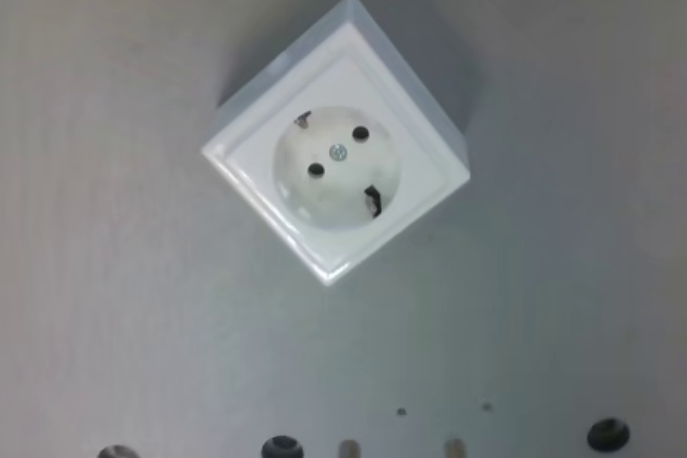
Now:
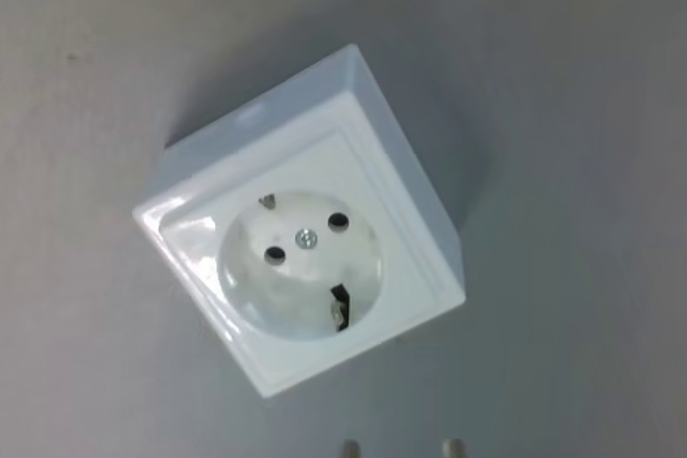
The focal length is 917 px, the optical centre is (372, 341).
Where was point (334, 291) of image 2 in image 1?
[367, 191]
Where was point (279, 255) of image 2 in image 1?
[319, 171]
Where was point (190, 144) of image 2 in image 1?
[237, 97]
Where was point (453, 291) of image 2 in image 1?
[459, 170]
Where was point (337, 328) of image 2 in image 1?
[373, 215]
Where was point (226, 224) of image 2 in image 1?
[273, 144]
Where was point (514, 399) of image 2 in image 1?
[537, 272]
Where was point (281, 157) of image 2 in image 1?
[305, 83]
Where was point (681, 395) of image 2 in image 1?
[680, 244]
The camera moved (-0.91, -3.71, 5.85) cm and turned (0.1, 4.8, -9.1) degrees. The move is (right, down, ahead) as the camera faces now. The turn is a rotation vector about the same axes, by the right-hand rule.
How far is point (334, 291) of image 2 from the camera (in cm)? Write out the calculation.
Same point in image 1: (367, 191)
Lens distortion: small
Corrected for the turn = (367, 191) rotated by (-0.1, -4.8, 9.1) degrees = (314, 187)
Parallax in y = 187 − 291 = -104 px
Pixels from centre = 187 − 341 = -154 px
Depth = (focal length × move down − pixels from centre × move ahead) / parallax = (917 × (-3.71) − (-154) × 5.85) / (-104) = (-3402.07 − (-900.9)) / (-104) = -2501.17 / (-104) = 24.0 cm
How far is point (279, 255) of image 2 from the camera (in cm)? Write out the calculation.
Same point in image 1: (319, 171)
Lens distortion: small
Corrected for the turn = (319, 171) rotated by (-0.1, -4.8, 9.1) degrees = (269, 159)
Parallax in y = 159 − 255 = -96 px
Pixels from centre = 159 − 341 = -182 px
Depth = (focal length × move down − pixels from centre × move ahead) / parallax = (917 × (-3.71) − (-182) × 5.85) / (-96) = (-3402.07 − (-1064.7)) / (-96) = -2337.37 / (-96) = 24.3 cm
